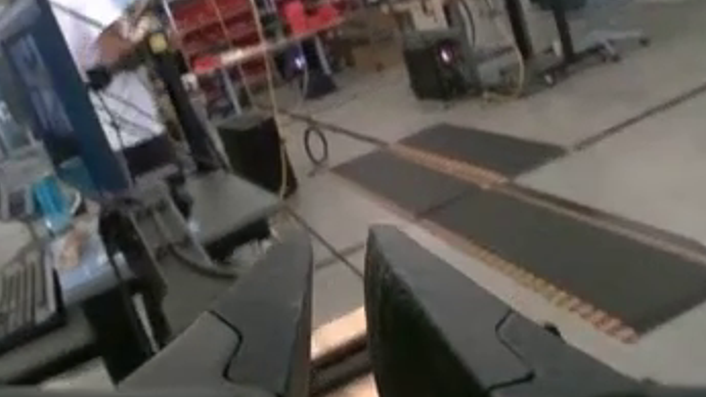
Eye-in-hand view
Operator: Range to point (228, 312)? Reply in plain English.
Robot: The depth of point (228, 312) is 74 mm.
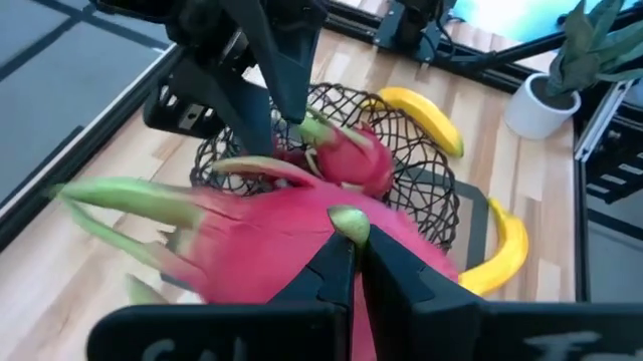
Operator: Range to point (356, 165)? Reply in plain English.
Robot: The depth of point (356, 165) is 410 mm.
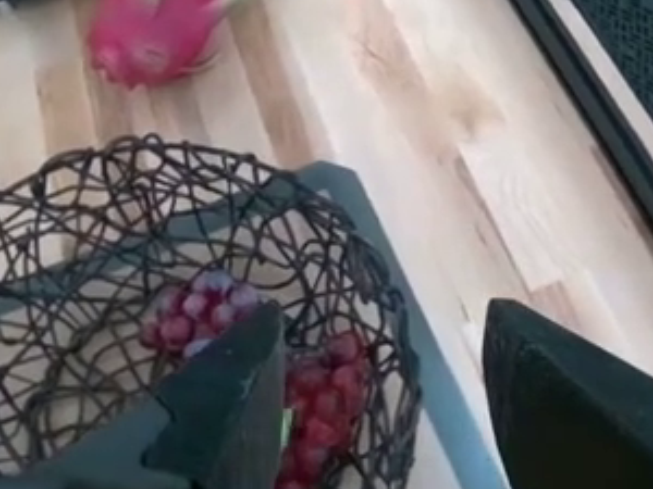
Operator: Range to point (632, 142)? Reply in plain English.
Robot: The depth of point (632, 142) is 497 mm.
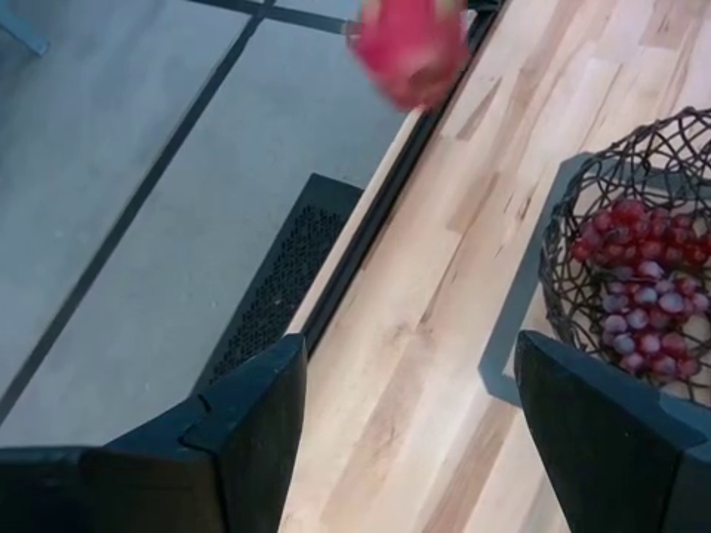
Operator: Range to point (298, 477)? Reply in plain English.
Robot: The depth of point (298, 477) is 518 mm.
